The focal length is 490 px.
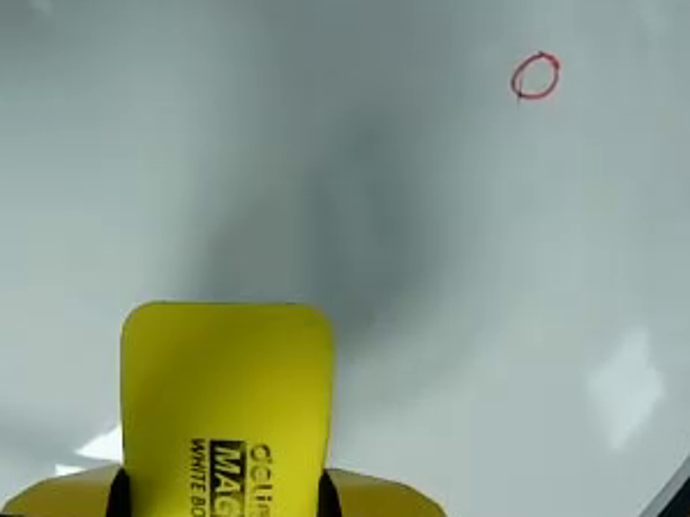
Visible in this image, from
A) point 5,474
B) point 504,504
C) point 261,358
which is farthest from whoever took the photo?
point 504,504

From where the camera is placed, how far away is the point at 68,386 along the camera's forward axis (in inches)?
6.51

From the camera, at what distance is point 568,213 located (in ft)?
0.732

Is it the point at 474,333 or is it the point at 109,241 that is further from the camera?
the point at 474,333

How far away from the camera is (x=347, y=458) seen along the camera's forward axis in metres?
0.191

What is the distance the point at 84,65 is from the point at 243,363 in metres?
0.152

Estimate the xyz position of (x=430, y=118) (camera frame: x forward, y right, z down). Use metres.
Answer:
(0.207, 0.040, -0.060)

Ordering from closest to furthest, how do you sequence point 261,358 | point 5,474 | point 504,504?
point 261,358
point 5,474
point 504,504

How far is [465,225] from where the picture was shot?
20.8cm

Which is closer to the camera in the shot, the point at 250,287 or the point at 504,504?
the point at 250,287

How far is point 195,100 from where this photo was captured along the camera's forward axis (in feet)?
0.603

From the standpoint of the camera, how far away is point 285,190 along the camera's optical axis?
0.190 metres

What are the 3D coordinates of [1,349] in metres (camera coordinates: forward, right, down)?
(0.159, -0.137, 0.038)

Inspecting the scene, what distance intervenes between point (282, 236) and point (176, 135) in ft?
0.193

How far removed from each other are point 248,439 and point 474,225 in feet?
0.467

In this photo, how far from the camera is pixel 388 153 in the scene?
7.94 inches

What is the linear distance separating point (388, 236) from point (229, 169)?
69 millimetres

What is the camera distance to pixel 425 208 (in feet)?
0.669

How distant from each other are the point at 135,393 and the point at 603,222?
230mm

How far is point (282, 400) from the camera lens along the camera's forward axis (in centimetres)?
10.7

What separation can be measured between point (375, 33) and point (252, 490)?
0.188 meters

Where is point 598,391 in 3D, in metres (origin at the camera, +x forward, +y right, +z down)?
(0.224, 0.137, 0.066)
